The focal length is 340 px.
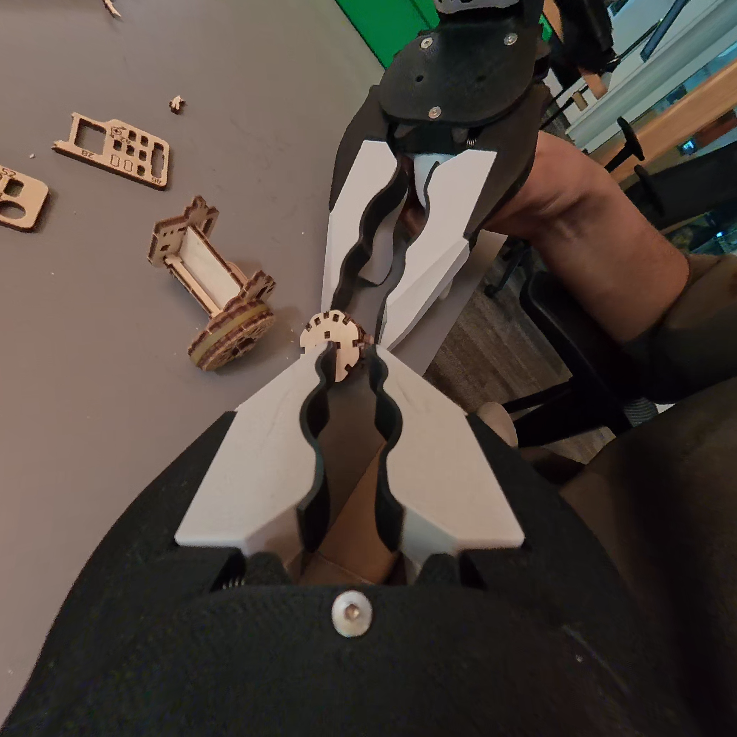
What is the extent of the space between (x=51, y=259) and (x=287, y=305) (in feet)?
0.294

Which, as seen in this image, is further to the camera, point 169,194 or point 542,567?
point 169,194

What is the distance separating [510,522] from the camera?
0.067m

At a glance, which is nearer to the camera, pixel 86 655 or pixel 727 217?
pixel 86 655

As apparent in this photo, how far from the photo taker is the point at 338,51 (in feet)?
1.008

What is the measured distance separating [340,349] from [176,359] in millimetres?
66

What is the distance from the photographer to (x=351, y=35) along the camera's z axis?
335 mm

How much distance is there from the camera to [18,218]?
11.4 centimetres

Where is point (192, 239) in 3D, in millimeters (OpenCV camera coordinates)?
(-62, -45, 120)

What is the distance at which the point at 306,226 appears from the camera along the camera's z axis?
8.00 inches

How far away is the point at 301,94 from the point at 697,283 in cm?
33.7

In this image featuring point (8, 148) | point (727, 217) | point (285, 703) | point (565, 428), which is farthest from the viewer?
point (727, 217)

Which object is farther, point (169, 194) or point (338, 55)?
point (338, 55)

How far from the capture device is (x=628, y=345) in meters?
0.330

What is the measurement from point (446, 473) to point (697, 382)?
32.9 cm

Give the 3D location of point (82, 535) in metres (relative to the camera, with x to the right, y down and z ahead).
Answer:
(-0.085, 0.049, 0.097)

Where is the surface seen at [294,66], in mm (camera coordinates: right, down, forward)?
(-55, -220, 257)

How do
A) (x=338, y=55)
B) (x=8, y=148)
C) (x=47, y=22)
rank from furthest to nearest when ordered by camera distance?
(x=338, y=55) → (x=47, y=22) → (x=8, y=148)

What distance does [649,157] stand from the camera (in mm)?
2087

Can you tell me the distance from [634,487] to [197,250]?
0.919 feet

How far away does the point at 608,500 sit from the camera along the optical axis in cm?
22.9

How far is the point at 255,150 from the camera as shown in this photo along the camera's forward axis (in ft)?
0.657

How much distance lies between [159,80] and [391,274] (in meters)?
0.158
